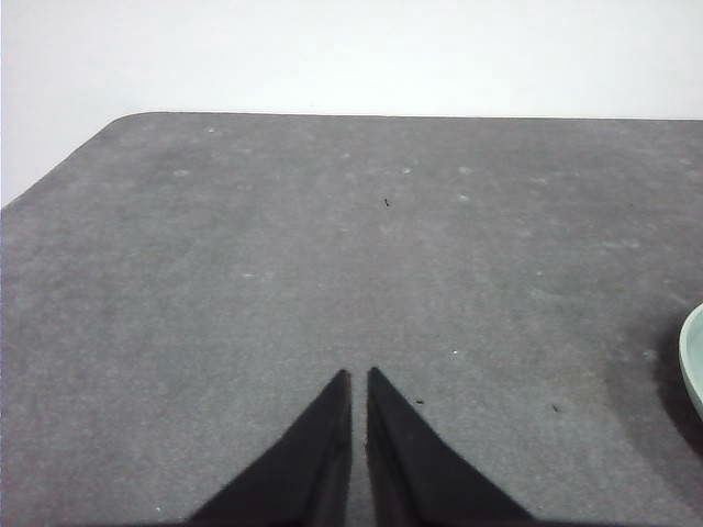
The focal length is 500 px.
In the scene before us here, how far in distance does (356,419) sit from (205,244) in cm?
21.4

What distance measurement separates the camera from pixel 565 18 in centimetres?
65.1

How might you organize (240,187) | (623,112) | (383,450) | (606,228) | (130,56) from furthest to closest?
(623,112) → (130,56) → (240,187) → (606,228) → (383,450)

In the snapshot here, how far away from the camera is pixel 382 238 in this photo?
41.8 cm

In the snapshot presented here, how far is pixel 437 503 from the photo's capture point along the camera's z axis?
0.070 m

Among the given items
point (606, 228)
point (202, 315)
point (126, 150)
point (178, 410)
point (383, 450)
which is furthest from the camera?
point (126, 150)

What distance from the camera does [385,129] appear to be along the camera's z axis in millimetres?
662

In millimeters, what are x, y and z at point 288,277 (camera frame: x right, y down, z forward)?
(-53, 10, 366)

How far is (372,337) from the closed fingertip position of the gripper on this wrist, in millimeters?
190

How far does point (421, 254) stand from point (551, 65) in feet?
1.452

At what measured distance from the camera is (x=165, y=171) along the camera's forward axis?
1.714ft

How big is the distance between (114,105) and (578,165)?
60.3cm

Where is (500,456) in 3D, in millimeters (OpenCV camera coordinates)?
(68, 93, 241)

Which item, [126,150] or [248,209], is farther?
[126,150]

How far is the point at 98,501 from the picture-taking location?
0.218 metres

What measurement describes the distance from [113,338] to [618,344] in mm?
312

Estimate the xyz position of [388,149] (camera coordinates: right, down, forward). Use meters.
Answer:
(0.034, -0.137, 0.598)

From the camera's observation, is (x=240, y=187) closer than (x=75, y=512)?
No

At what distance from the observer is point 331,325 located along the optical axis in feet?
1.053

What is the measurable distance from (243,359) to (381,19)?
1.702 ft

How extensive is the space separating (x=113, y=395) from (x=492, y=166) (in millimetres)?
444

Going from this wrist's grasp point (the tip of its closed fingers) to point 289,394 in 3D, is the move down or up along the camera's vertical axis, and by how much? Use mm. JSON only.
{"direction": "down", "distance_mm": 42}

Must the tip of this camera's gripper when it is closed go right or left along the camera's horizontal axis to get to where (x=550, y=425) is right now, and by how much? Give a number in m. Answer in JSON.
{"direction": "right", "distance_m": 0.097}

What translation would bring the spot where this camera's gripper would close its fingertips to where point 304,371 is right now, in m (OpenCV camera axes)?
(-0.033, 0.032, 0.163)

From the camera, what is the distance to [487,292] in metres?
0.356

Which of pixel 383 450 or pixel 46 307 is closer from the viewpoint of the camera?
pixel 383 450

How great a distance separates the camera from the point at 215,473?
231 millimetres
